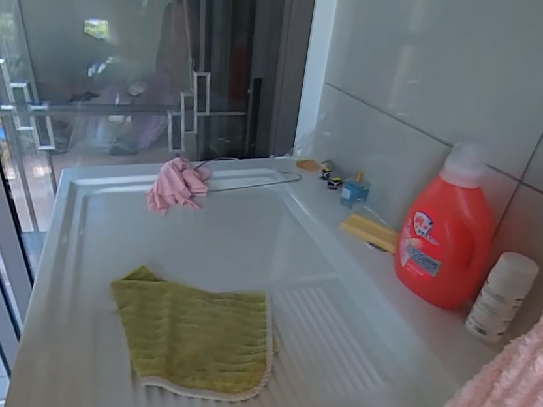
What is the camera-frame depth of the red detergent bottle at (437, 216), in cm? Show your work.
Edges: (474, 143), (428, 302)
True span across the line of sight ≈ 25.7 cm
Span in pixels = √((474 - 428)² + (302 - 143)²) = 166 px
Focal length ≈ 370 px
Distance = focal length × true span / span in pixels = 370 × 25.7 / 166 = 57.3 cm
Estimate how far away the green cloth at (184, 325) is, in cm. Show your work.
Edges: (124, 333), (273, 333)
True span across the line of sight ≈ 20.8 cm
Span in pixels = 273 - 124 = 149 px
Distance = focal length × true span / span in pixels = 370 × 20.8 / 149 = 51.7 cm
